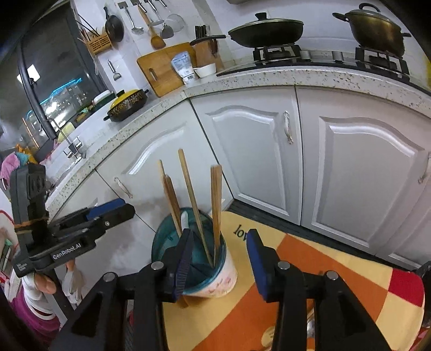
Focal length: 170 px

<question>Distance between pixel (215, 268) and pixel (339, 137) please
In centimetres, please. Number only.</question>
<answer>43.2</answer>
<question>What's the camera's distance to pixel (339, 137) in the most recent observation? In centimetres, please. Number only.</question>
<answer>33.8</answer>
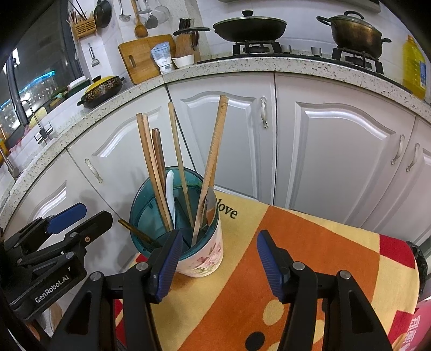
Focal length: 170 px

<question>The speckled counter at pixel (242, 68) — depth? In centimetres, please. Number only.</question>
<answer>36.8</answer>
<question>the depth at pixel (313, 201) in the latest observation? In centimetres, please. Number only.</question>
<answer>60.0</answer>
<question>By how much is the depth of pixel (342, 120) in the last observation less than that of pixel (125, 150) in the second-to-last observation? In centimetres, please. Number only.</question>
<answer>18.2</answer>
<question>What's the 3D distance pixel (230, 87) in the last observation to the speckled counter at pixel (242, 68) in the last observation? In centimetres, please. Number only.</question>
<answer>9.6</answer>
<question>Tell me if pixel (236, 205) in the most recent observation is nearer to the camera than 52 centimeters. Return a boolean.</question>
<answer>true</answer>
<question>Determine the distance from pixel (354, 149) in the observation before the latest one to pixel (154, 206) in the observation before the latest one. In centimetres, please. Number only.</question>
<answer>75.1</answer>
